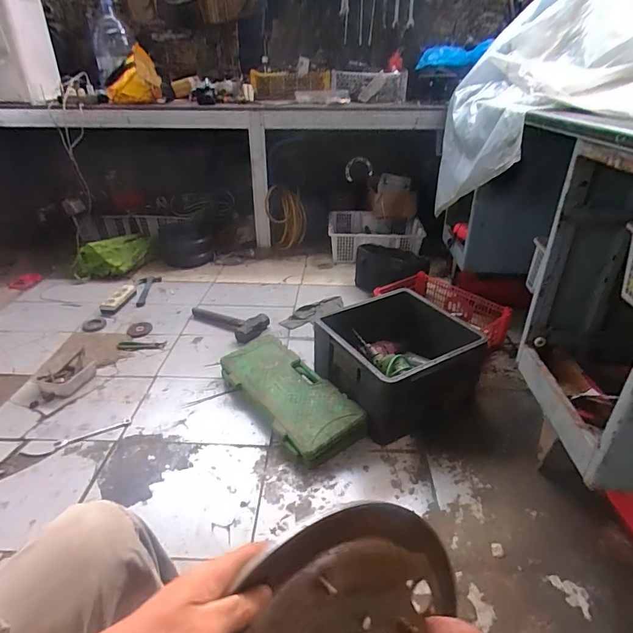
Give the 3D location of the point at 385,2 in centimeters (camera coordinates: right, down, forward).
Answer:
(34.9, -159.8, 214.3)

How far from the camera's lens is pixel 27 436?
112.7cm

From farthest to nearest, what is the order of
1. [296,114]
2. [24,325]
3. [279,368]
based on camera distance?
[296,114], [24,325], [279,368]

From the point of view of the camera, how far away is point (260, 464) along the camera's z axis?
41.33 inches

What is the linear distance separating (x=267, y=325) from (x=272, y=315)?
0.154 m

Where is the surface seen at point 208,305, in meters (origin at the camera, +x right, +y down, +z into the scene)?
(-0.460, -0.046, 1.798)

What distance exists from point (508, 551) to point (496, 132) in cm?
106.6

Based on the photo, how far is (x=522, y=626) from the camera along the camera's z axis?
74.3 centimetres

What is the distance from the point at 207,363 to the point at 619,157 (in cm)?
119.6

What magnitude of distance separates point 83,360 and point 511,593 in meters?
1.295

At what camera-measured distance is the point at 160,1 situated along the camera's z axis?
5.466ft

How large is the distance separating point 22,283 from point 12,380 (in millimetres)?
716

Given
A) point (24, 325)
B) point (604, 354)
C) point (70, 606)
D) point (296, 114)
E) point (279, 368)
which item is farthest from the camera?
point (296, 114)

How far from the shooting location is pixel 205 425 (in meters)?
1.173

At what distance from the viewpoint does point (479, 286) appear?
1647mm

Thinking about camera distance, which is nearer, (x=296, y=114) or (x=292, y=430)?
(x=292, y=430)

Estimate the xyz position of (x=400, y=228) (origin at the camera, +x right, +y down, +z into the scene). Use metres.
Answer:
(0.443, -0.462, 2.223)

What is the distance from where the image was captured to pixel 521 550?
861 millimetres

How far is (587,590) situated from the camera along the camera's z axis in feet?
2.604

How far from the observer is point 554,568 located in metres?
0.831

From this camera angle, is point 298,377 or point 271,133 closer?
point 298,377

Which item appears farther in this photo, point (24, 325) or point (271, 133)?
point (271, 133)

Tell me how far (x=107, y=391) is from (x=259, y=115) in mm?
1334
